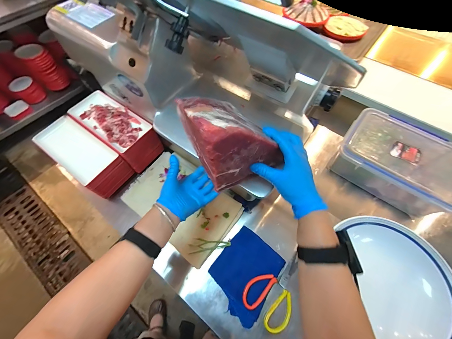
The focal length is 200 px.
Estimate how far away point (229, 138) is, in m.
0.310
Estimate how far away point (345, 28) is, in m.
0.818
